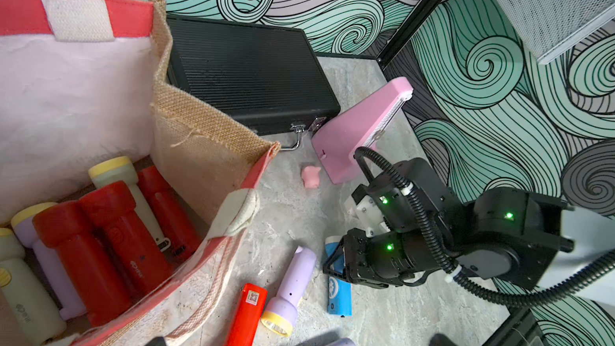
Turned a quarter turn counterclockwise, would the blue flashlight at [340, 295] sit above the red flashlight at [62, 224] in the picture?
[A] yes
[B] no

A

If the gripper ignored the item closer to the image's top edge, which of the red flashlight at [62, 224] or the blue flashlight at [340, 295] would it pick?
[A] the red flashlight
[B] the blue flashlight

B

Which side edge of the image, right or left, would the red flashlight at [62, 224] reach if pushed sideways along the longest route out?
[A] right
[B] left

A

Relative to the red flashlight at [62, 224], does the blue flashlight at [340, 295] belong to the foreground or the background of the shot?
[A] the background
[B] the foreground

A

